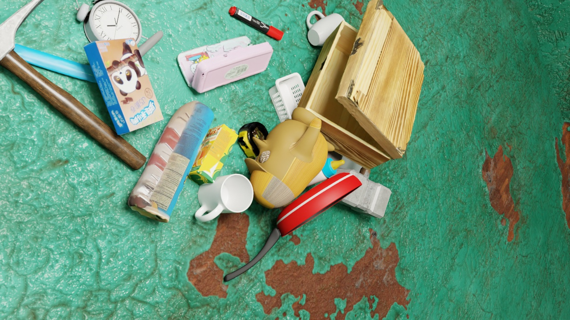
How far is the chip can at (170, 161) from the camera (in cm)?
75.8
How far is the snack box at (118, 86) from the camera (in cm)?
69.3
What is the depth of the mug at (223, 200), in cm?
79.8
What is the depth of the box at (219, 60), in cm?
87.1
